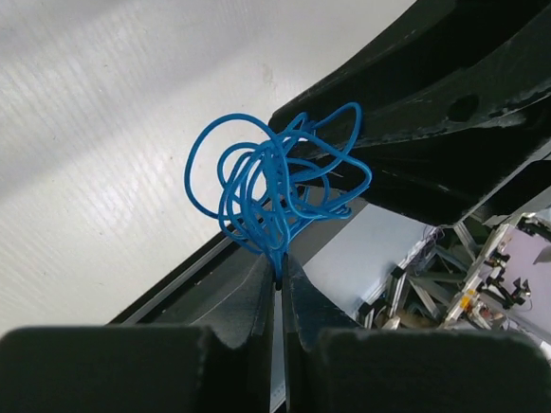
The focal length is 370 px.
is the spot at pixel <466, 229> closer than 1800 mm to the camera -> Nope.
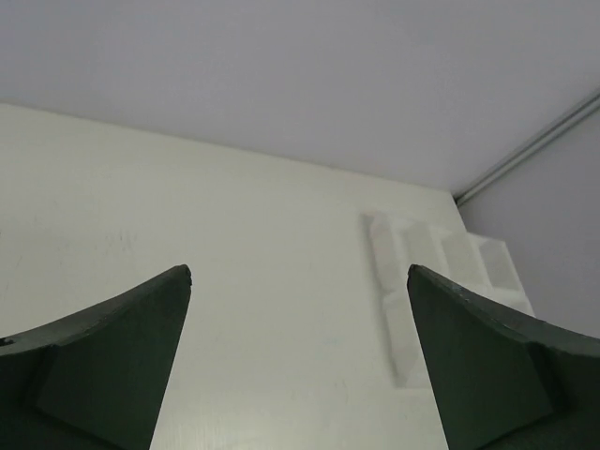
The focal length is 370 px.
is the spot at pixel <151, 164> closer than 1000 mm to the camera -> Yep.
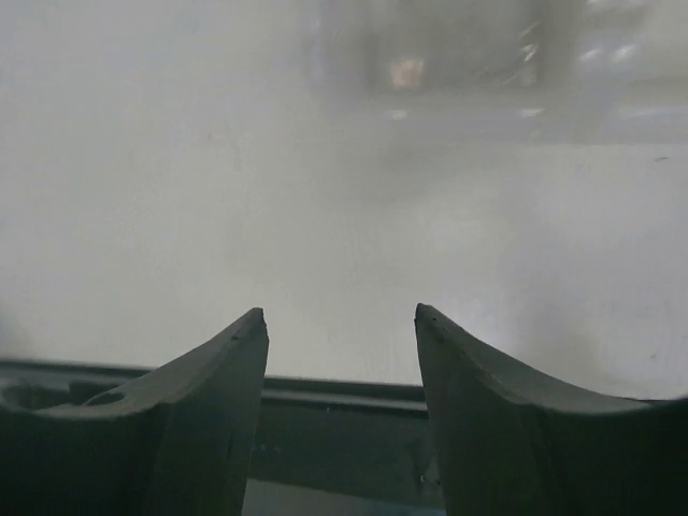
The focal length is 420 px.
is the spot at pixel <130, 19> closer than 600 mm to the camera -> Yep.
